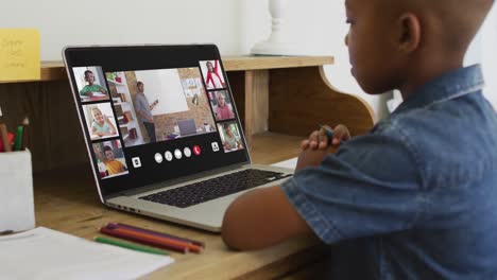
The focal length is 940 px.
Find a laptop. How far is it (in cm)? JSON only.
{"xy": [160, 134], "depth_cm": 157.8}
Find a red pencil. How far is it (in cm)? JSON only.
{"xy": [158, 239], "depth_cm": 127.0}
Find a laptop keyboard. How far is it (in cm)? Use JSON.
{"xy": [215, 188], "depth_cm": 150.4}
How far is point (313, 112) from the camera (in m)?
2.08
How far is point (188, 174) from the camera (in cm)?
158.0
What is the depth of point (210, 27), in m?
2.07
